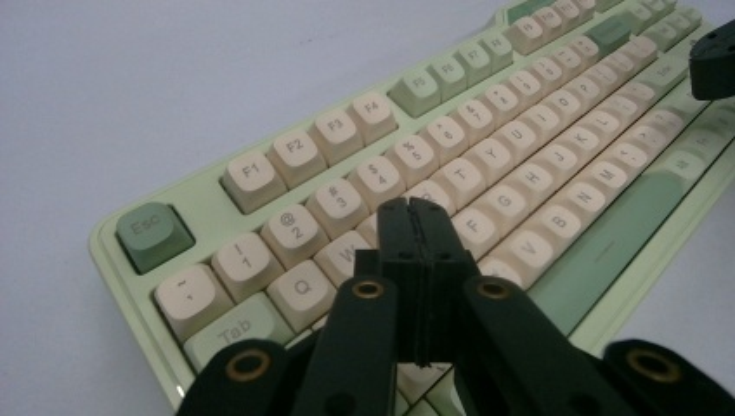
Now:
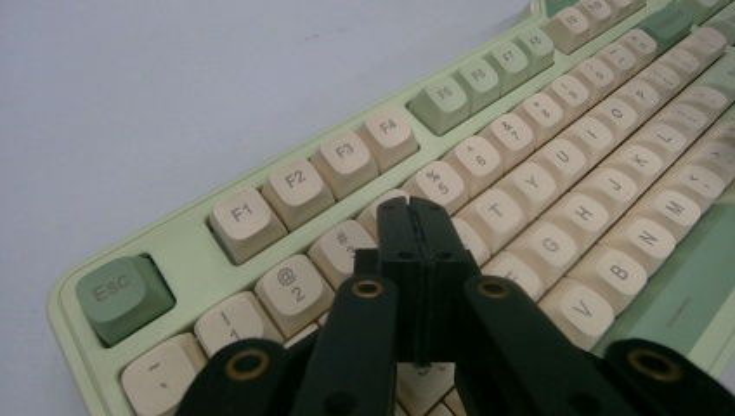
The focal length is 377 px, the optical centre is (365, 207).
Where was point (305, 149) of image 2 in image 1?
[303, 124]
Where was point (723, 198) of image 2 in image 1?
[649, 170]
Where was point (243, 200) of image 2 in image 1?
[252, 160]
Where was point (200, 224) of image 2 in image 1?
[215, 182]
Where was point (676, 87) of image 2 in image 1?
[615, 83]
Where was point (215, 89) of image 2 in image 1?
[221, 84]
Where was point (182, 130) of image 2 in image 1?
[192, 118]
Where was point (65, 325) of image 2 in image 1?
[104, 258]
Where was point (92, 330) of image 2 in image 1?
[128, 259]
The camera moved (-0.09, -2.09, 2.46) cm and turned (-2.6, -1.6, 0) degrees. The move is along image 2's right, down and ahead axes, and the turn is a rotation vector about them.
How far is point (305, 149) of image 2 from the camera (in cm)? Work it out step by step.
Same point in image 1: (303, 124)
Lens distortion: small
Without the rotation = (303, 124) rotated by (2.6, 1.6, 0) degrees = (313, 106)
Parallax in y = 106 - 149 = -43 px
Pixels from centre = 106 - 207 = -101 px
Depth = (focal length * move down - pixels from centre * move ahead) / parallax = (377 * (-2.09) - (-101) * 2.46) / (-43) = (-787.93 - (-248.46)) / (-43) = -539.47 / (-43) = 12.5 cm
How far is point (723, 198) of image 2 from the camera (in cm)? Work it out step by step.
Same point in image 1: (649, 170)
Lens distortion: small
Without the rotation = (649, 170) rotated by (2.6, 1.6, 0) degrees = (668, 152)
Parallax in x = 668 - 723 = -55 px
Pixels from centre = 668 - 365 = 303 px
Depth = (focal length * move right - pixels from centre * move ahead) / parallax = (377 * (-0.09) - 303 * 2.46) / (-55) = (-33.93 - 745.38) / (-55) = -779.31 / (-55) = 14.2 cm
